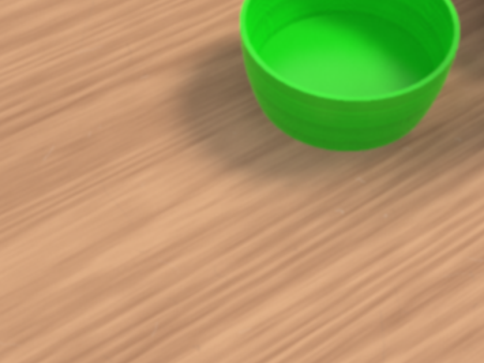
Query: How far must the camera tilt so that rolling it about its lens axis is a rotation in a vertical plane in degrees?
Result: 52
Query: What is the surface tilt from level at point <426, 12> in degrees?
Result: 83
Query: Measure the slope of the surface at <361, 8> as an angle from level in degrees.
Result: 76
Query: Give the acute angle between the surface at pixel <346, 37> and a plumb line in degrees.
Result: 90
